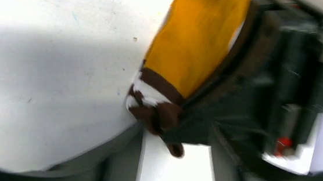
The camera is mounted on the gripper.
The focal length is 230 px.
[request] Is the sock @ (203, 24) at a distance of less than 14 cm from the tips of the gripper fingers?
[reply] yes
